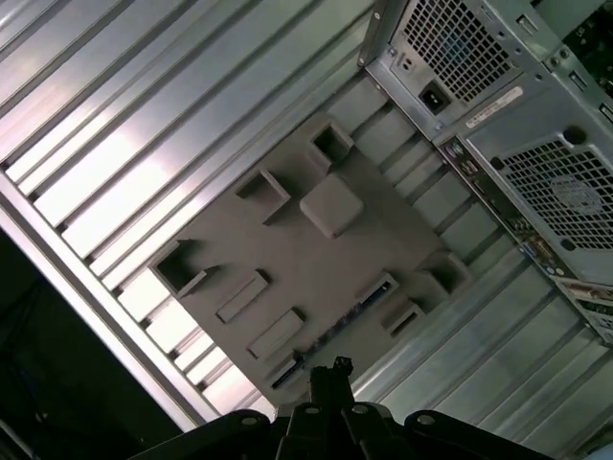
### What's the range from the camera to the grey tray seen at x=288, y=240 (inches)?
13.7 in

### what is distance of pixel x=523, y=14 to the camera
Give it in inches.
7.4 in

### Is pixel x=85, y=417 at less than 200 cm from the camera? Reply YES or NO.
YES

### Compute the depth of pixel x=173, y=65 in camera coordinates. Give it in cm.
35.6 cm

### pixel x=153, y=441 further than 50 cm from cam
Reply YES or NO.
YES

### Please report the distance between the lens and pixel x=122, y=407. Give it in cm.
116.9 cm

